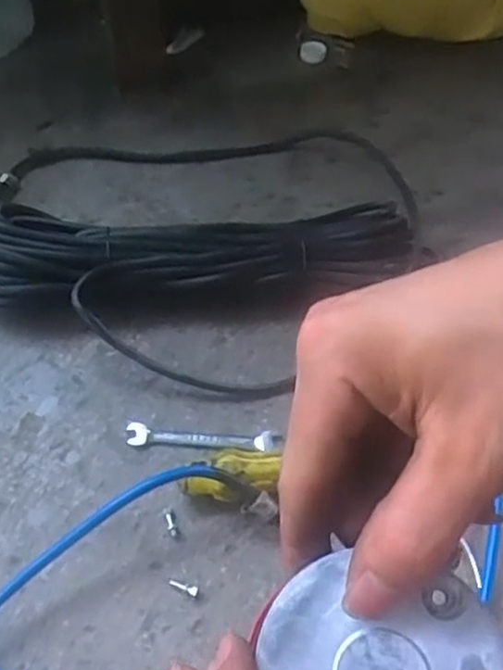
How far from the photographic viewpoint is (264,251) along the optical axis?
1.885 ft

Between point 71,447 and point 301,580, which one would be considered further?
point 71,447

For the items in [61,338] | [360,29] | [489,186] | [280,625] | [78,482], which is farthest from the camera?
[360,29]

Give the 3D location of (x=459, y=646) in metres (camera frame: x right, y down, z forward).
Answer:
(0.061, 0.092, 0.209)

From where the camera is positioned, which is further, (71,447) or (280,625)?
(71,447)

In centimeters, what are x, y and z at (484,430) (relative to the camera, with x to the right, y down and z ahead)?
(6.3, 2.6, 19.1)

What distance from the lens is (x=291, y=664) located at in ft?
0.693

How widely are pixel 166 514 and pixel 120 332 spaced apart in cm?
17.1

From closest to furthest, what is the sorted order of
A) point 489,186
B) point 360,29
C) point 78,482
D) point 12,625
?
point 12,625, point 78,482, point 489,186, point 360,29

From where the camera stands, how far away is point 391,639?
0.210m

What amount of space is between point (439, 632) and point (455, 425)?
6.6 cm

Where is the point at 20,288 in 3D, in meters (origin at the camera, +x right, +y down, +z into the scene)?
(-0.186, -0.037, 0.551)

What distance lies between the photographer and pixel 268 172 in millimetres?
720

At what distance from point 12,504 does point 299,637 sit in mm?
319

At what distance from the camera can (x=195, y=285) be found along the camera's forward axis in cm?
57.1

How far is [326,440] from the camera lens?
0.689 ft

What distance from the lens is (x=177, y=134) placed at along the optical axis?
742 millimetres

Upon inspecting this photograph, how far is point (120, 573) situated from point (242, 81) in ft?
1.955

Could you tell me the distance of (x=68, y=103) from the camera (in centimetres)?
76.0

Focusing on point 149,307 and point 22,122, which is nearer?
point 149,307

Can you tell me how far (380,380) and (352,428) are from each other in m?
0.018

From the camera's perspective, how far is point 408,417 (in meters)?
0.208

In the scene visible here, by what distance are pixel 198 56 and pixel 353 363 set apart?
738 millimetres
